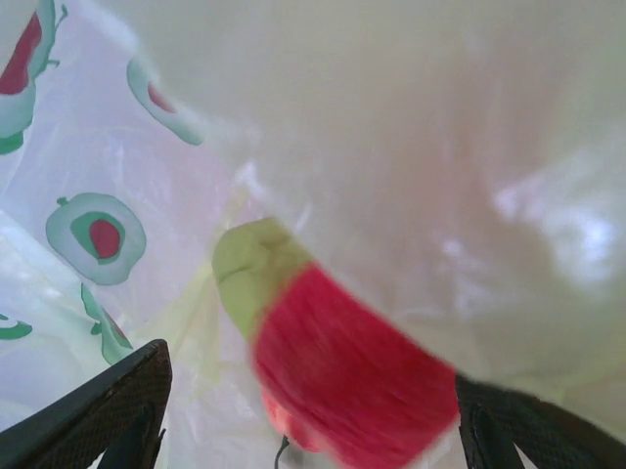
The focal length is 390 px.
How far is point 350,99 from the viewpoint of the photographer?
19.9 centimetres

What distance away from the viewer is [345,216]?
7.96 inches

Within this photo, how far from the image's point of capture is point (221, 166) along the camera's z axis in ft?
0.79

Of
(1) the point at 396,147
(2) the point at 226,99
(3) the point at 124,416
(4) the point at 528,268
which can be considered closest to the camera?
(3) the point at 124,416

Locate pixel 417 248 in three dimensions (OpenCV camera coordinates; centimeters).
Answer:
(5.0, 0.8, 18.2)

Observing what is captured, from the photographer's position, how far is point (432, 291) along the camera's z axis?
0.577 ft

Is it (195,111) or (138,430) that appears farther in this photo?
(195,111)

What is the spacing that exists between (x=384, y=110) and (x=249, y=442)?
0.20 m

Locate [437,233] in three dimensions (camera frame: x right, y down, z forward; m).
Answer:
(0.058, 0.000, 0.176)

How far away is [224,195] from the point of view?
0.785 ft

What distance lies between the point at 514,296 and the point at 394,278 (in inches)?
2.06

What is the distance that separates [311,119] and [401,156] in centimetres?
5.7

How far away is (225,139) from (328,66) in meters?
0.08

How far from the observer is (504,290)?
6.25 inches

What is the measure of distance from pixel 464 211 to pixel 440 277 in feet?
0.10

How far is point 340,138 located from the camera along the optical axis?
0.20 meters

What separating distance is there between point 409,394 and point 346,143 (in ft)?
0.41

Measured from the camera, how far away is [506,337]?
156mm

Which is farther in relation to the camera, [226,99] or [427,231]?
[226,99]

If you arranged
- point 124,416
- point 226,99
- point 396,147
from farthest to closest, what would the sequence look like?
point 226,99 > point 396,147 > point 124,416

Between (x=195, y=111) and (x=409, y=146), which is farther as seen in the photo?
(x=195, y=111)

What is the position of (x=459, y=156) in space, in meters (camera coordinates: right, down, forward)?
(0.065, -0.033, 0.169)

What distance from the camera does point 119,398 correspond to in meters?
0.07
